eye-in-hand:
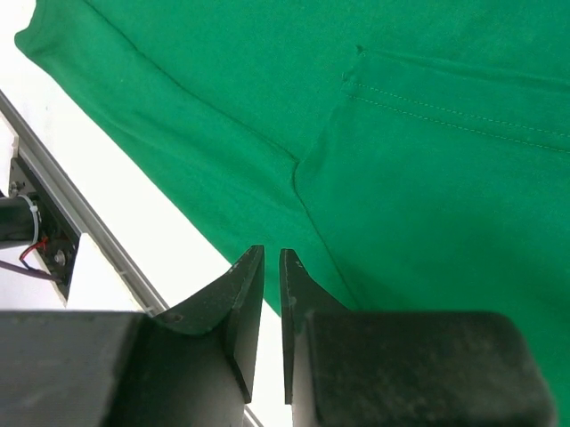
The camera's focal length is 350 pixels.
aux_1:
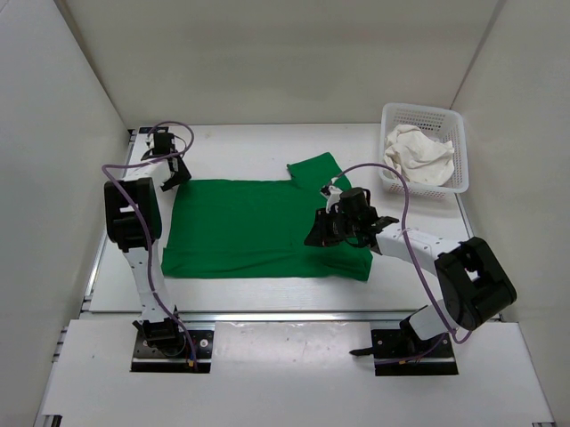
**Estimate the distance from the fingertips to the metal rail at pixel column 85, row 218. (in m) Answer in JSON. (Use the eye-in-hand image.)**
{"answer_m": 0.332}

